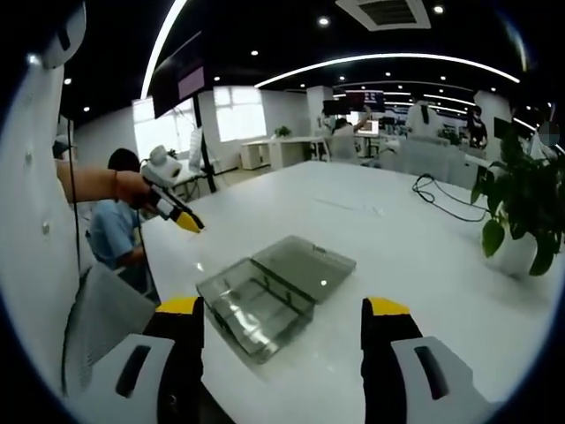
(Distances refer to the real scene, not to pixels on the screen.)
Measure the straight-line distance from the point at (x=342, y=341) to the point at (x=406, y=313).
Answer:
189 millimetres
Measure the box at (x=264, y=296) to the point at (x=416, y=179), straight line.
Answer:
947 millimetres
Where along the depth axis is the box at (x=264, y=296), counting from the camera?
Answer:
307 millimetres
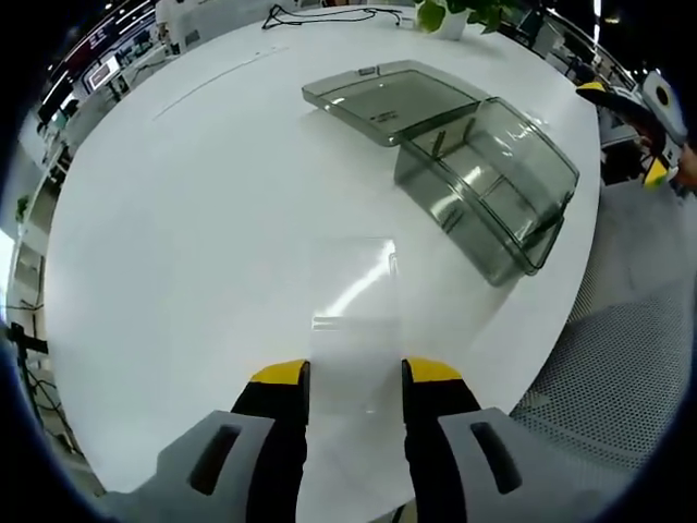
Measure the straight-line distance from the point at (x=227, y=113) to the white table at (x=196, y=218).
Answer:
151 millimetres
Measure the point at (x=477, y=359) to the point at (x=359, y=211), straight line.
Answer:
129 millimetres
Where along the depth axis is the white table at (x=196, y=218), counting from the camera?
Answer:
154 millimetres
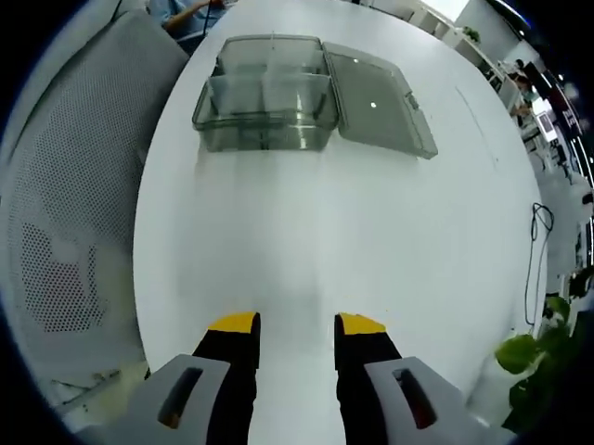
Measure the straight-line distance from the box at (x=264, y=129) to the point at (x=453, y=234).
Answer:
233 millimetres
Measure the point at (x=417, y=289) to the point at (x=358, y=158), straight line.
Answer:
147 millimetres
Where along the depth axis is the point at (x=327, y=158), counting from the camera?
Answer:
179 millimetres
